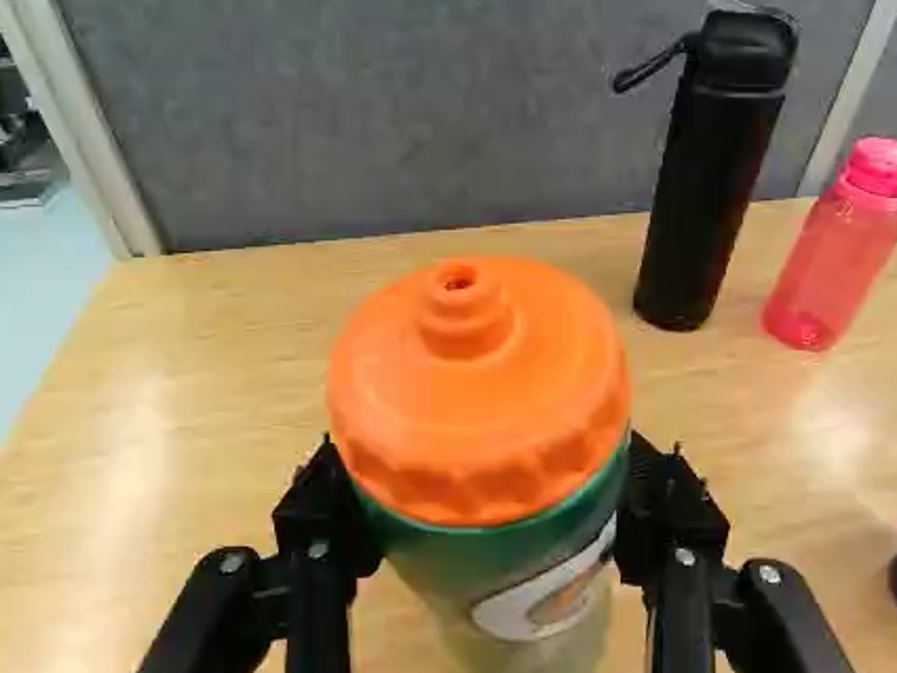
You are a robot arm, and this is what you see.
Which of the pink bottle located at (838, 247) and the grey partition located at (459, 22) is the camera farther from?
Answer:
The grey partition.
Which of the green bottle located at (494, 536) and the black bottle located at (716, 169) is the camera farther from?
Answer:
The black bottle.
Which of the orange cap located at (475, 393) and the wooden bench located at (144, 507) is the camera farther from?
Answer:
The wooden bench.
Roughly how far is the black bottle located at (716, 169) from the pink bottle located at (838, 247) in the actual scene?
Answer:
Estimated: 12.1 cm.
